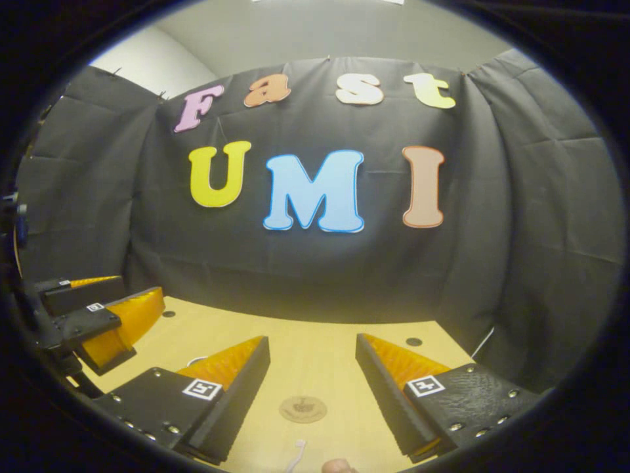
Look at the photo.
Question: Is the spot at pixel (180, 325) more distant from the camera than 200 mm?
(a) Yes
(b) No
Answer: a

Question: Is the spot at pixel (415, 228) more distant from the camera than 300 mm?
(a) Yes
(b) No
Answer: a

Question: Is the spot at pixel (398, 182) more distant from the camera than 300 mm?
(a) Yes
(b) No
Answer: a

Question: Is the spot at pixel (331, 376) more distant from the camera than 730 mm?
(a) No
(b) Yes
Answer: a

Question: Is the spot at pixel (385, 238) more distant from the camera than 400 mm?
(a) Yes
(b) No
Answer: a

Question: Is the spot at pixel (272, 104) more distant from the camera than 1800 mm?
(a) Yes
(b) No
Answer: b

